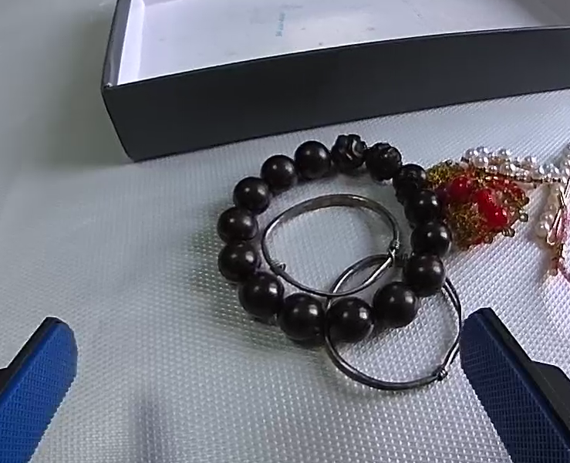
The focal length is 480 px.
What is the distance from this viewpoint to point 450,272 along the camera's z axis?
16.1cm

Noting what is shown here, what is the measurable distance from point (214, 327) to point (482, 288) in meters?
0.09

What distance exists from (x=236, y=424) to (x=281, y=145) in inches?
4.71

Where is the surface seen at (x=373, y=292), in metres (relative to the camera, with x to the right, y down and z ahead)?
(0.030, 0.021, 0.157)

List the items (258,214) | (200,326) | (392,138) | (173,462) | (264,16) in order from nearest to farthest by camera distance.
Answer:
(173,462) → (200,326) → (258,214) → (392,138) → (264,16)

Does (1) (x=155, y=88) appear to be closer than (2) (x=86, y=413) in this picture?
No

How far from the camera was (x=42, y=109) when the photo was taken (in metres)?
0.24

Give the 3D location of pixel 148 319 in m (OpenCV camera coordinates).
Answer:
(-0.046, 0.031, 0.157)

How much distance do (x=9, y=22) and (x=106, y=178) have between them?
0.24 m

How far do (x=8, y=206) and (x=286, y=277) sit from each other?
13.5cm

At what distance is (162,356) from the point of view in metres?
0.15

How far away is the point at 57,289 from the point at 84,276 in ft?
0.04

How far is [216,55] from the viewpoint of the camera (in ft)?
0.82

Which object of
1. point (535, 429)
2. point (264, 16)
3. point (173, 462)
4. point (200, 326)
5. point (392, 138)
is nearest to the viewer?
point (535, 429)

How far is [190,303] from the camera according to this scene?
16.0cm

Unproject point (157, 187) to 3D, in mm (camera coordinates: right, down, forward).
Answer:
(-53, -18, 194)

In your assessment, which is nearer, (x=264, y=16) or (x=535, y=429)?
(x=535, y=429)

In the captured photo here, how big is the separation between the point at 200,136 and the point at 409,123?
95 mm

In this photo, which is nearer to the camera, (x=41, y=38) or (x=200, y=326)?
(x=200, y=326)

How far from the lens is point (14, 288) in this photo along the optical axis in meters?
0.17

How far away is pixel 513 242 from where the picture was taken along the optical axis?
166 mm

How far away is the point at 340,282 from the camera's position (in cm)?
16.0

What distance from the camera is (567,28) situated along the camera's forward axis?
0.614 feet
